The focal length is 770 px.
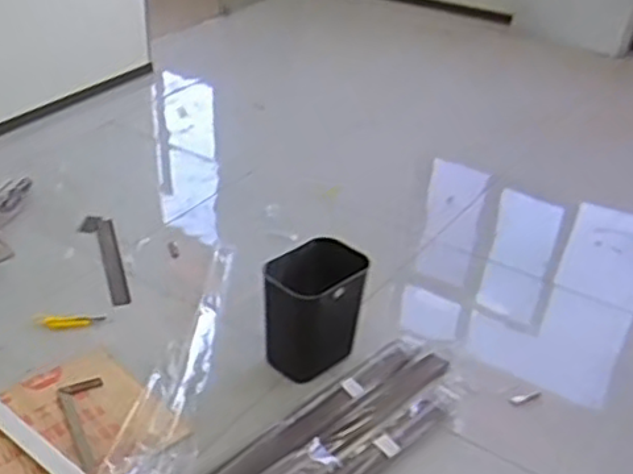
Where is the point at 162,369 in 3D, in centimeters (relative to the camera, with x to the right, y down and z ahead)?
(-45.3, 39.2, 221.7)

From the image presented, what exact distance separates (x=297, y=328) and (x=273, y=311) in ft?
0.273

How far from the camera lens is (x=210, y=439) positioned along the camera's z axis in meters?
2.002

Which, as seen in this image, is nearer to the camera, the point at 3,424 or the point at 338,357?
the point at 3,424

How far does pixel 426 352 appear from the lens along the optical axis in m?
2.347

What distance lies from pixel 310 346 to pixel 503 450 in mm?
591

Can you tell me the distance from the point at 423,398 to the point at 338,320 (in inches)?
13.62

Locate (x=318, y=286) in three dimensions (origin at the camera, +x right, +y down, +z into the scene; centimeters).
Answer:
(0.4, 14.3, 220.0)

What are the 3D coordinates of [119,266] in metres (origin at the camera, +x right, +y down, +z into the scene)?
(-0.707, 0.105, 2.707)

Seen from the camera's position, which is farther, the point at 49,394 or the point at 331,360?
the point at 331,360

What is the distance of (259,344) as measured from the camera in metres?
2.445

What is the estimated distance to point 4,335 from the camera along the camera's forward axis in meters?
2.293

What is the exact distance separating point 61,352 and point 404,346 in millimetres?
1058

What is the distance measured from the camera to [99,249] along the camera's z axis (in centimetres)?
279.8

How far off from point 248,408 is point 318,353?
26.0cm

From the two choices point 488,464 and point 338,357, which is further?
point 338,357

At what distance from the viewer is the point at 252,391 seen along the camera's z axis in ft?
7.170

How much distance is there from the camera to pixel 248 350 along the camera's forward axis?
95.88 inches

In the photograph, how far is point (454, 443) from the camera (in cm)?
208.9

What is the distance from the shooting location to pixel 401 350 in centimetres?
234.8

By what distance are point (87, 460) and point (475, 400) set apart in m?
1.104
